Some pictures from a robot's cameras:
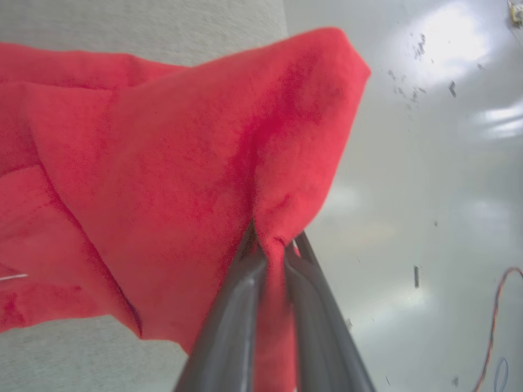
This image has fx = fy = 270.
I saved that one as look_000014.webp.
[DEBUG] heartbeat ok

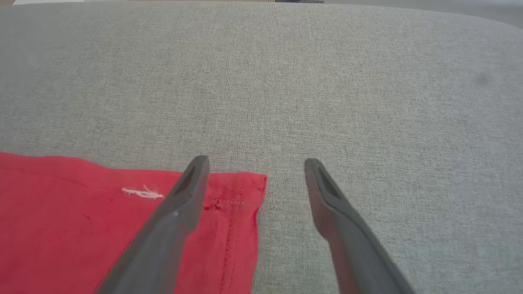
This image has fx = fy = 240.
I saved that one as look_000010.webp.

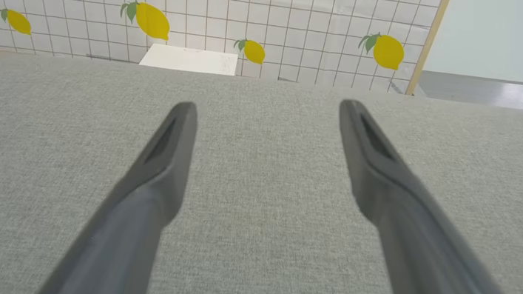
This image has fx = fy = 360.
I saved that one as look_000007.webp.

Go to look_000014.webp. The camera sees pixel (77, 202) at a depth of twelve centimetres.
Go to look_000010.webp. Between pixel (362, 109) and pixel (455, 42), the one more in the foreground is pixel (362, 109).
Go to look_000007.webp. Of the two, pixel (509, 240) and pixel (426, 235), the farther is pixel (509, 240).
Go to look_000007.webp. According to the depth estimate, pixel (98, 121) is thirty centimetres from the camera.
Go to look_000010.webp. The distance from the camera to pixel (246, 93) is nineteen centimetres.
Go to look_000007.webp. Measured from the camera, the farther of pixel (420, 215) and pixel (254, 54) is pixel (254, 54).
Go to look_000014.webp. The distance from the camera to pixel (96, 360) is seventeen centimetres.
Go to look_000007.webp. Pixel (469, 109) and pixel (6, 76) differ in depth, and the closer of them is pixel (6, 76).
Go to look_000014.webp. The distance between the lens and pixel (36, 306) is fourteen centimetres.
